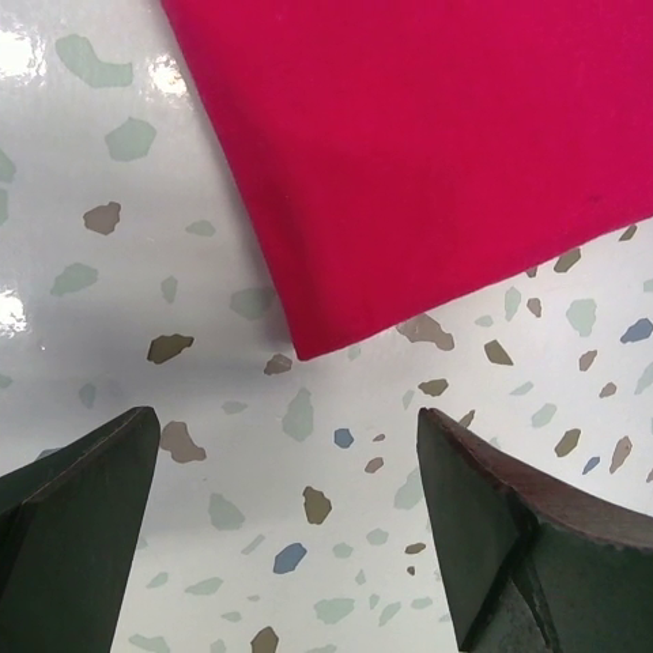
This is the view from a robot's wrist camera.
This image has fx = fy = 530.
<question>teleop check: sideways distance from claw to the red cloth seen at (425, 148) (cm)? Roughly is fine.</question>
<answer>4 centimetres right</answer>
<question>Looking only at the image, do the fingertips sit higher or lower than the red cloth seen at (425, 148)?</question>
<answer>Lower</answer>
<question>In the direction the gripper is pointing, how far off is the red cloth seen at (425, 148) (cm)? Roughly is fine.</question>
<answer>About 7 centimetres</answer>
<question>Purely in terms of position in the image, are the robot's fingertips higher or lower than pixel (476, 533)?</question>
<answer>Higher</answer>
